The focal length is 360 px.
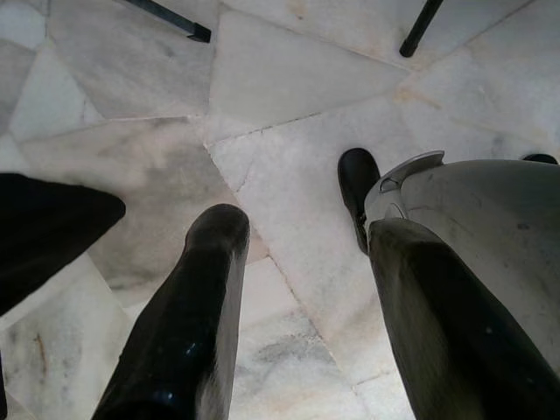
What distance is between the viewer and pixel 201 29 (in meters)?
0.586

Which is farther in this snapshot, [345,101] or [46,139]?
[46,139]

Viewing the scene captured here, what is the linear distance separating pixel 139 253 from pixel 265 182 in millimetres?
277

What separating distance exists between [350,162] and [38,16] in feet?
2.016

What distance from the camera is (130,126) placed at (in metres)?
0.642

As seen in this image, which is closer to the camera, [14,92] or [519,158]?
[519,158]

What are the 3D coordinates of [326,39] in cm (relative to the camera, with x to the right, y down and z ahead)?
(7.2, -28.7, 58.9)

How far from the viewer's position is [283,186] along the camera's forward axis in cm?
62.8

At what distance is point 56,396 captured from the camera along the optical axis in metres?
0.730

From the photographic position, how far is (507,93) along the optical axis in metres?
0.575

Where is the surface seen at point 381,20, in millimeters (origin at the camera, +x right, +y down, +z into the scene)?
(161, -313, 577)

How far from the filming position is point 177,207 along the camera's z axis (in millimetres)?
653

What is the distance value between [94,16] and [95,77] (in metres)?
0.104

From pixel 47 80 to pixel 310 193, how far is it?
0.525 m

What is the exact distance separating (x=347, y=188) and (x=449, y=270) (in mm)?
535

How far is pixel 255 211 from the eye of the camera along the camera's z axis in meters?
0.638

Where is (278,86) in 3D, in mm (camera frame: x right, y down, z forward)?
(-9, -215, 606)

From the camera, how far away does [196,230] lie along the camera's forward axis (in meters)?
0.084

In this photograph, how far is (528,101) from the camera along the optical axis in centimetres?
57.4

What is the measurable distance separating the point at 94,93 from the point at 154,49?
139mm
